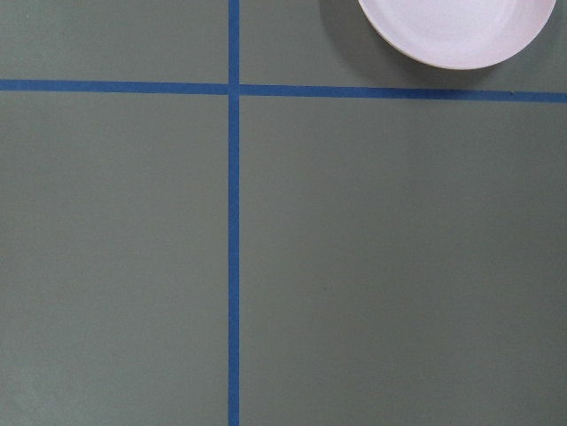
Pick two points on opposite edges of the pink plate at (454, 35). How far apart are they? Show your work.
Actual size ≈ 14.5 cm
Edge pixels: (380, 34), (537, 34)
Size in the image = 537 − 380 = 157 px
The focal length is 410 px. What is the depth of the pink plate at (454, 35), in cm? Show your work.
Depth = focal length × actual size / size in the image = 410 × 14.5 / 157 = 37.9 cm
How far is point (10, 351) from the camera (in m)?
0.366
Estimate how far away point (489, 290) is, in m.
0.400
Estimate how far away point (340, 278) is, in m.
0.389
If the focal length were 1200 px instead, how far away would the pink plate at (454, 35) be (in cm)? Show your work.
Depth = focal length × actual size / size in the image = 1200 × 14.5 / 157 = 110.8 cm
